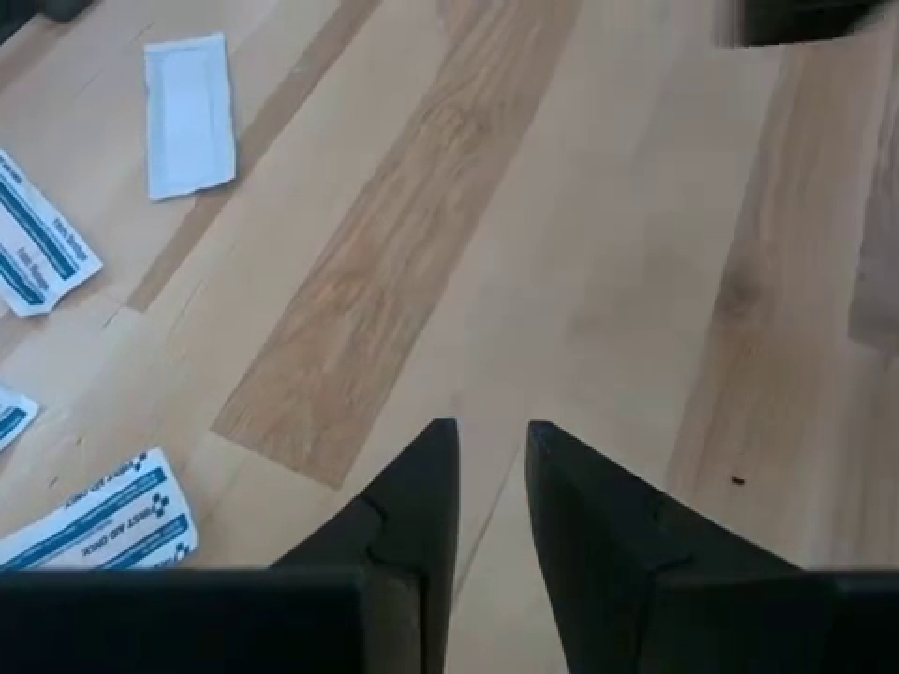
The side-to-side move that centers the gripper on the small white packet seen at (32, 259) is 15.4 cm left.
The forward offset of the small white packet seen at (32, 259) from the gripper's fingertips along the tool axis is 11.6 cm.
